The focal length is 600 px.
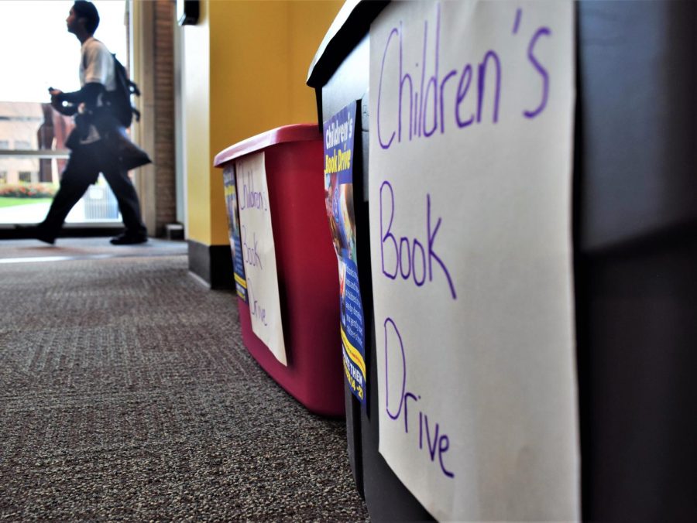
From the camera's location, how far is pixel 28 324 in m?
1.72

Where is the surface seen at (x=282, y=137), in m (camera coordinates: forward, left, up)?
(0.95, 0.10, 0.20)

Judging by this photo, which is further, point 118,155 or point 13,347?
point 118,155

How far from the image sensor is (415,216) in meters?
0.42

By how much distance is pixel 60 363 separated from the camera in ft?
4.30

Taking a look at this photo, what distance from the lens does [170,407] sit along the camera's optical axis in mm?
1037

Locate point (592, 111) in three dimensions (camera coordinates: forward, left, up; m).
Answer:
(0.30, -0.12, 0.08)

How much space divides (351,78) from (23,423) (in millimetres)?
778

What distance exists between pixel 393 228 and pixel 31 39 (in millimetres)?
6402

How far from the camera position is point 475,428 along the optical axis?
0.37m

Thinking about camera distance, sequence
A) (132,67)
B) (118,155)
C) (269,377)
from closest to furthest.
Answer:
(269,377) < (118,155) < (132,67)

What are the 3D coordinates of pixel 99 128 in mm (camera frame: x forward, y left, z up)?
(4316, 1801, 966)

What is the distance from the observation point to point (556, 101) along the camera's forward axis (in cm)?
29

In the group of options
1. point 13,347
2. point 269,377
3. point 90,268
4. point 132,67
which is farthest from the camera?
point 132,67

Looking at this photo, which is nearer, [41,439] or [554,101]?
[554,101]

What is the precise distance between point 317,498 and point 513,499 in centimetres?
43

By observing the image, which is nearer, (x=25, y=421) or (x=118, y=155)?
(x=25, y=421)

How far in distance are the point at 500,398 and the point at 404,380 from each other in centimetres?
13

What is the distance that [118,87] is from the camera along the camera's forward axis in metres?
4.28

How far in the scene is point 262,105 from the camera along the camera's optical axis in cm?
244

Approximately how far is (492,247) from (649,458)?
5.4 inches

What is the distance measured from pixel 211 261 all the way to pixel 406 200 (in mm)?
2075

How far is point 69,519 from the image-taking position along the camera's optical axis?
0.67 meters
